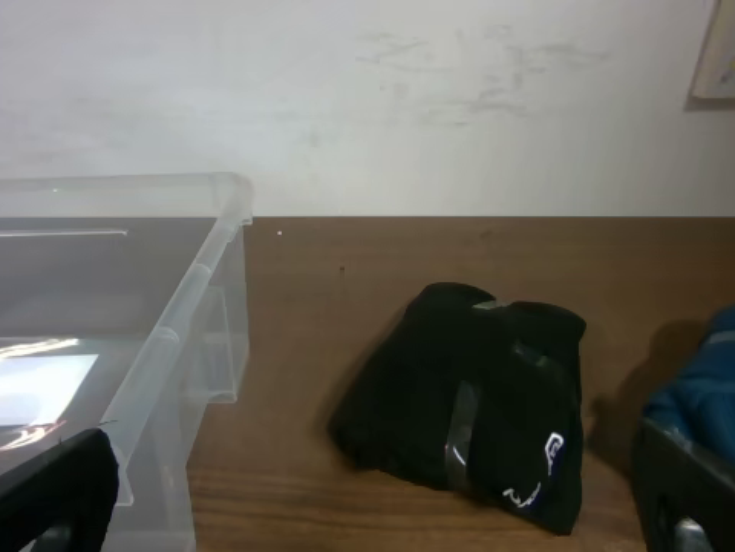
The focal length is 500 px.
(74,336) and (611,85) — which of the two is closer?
(74,336)

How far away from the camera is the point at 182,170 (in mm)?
608

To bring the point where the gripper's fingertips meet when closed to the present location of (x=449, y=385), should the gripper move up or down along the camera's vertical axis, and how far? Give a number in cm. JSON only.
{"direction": "down", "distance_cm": 2.8}

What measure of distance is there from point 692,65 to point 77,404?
67.5 cm

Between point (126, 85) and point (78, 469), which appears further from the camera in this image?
point (126, 85)

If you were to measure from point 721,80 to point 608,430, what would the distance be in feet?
1.482

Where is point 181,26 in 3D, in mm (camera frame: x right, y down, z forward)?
(-202, -270, 528)

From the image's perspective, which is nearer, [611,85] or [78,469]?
[78,469]

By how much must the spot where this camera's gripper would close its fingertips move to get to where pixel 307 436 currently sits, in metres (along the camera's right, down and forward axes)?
(-0.036, 0.069, 0.227)

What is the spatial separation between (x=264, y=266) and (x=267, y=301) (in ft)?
0.232

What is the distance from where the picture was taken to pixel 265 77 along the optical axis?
0.554m

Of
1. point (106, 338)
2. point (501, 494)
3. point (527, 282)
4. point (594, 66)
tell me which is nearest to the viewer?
point (501, 494)

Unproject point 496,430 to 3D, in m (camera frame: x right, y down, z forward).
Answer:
(0.068, 0.082, 0.266)

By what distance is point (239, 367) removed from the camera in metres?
0.367

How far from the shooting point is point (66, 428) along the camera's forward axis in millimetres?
314

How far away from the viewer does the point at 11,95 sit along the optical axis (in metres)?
0.564

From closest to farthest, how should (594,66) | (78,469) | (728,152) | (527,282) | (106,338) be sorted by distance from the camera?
(78,469)
(106,338)
(527,282)
(594,66)
(728,152)

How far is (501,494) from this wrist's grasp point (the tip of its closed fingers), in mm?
192

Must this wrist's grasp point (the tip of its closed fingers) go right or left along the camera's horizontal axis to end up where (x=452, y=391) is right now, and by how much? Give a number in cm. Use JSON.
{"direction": "right", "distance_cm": 5.1}

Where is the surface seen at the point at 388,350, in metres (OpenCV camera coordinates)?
(0.013, 0.050, 0.333)

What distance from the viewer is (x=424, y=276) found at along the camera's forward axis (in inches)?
19.80

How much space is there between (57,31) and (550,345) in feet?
1.948

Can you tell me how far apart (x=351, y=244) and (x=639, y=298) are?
294 millimetres

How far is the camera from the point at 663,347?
0.403 metres

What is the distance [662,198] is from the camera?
626mm

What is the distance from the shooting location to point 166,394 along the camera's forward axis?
166mm

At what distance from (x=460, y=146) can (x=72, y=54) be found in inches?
17.87
